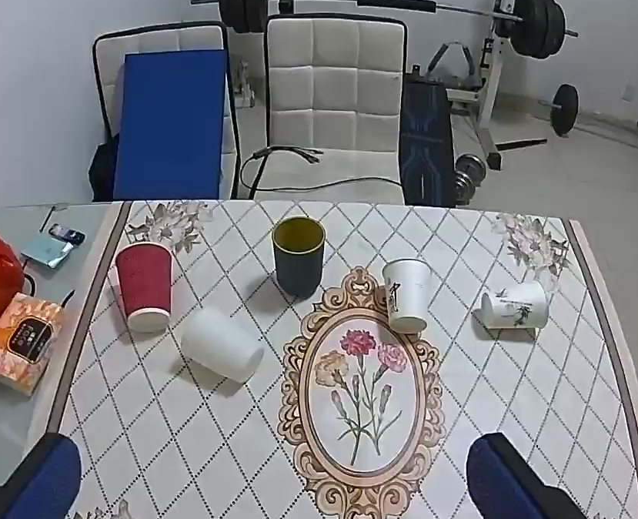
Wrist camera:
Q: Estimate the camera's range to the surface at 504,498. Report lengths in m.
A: Approx. 0.093 m
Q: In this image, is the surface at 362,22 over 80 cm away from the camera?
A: Yes
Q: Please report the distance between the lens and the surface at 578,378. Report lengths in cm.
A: Approx. 61.9 cm
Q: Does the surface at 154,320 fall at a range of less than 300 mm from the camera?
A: No
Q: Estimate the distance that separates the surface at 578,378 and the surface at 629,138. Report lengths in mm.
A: Approx. 2620 mm
